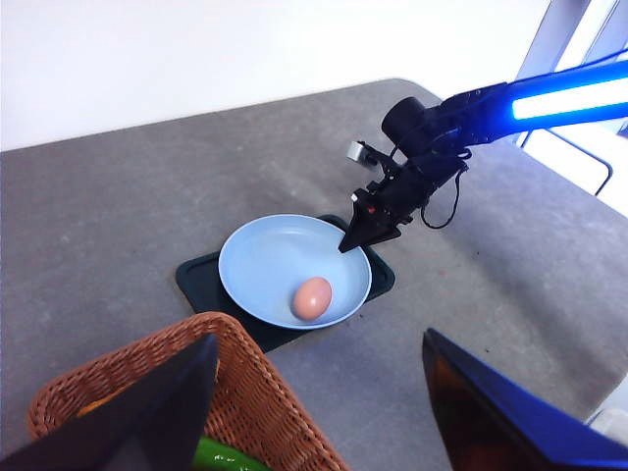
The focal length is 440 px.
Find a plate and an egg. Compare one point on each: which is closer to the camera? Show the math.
Plate: at (271, 260), depth ~ 62.8 cm
Egg: at (311, 297), depth ~ 55.9 cm
Comparison: 55.9 < 62.8
Closer to the camera: egg
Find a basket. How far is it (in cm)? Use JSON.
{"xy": [244, 392], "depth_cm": 45.7}
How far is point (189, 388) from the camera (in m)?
0.101
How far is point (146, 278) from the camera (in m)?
0.576
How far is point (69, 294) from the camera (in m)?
0.538
